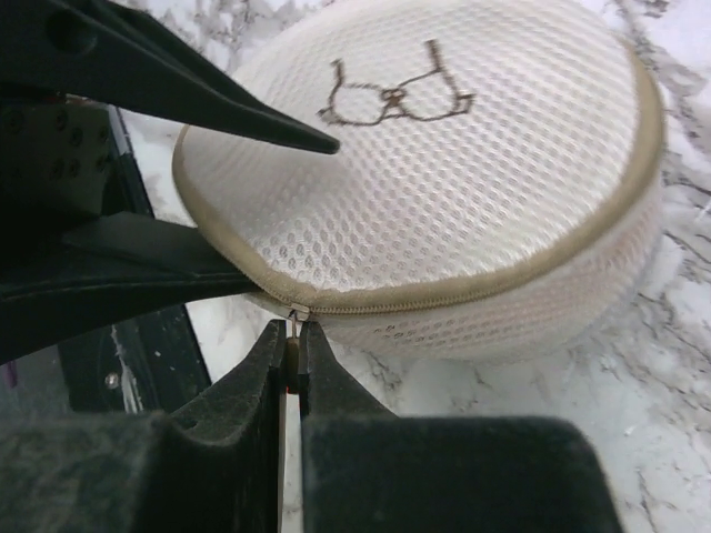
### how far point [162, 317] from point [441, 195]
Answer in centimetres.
I get 27.4 centimetres.

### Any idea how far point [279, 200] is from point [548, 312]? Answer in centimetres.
~9.9 centimetres

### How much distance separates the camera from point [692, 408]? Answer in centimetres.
Depth: 23.0 centimetres.

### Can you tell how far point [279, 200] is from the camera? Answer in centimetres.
Point [279, 200] sits about 15.7 centimetres away.

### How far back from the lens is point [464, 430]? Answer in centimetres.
About 3.4 centimetres from the camera.

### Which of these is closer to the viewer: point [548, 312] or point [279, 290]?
Point [279, 290], it seems.

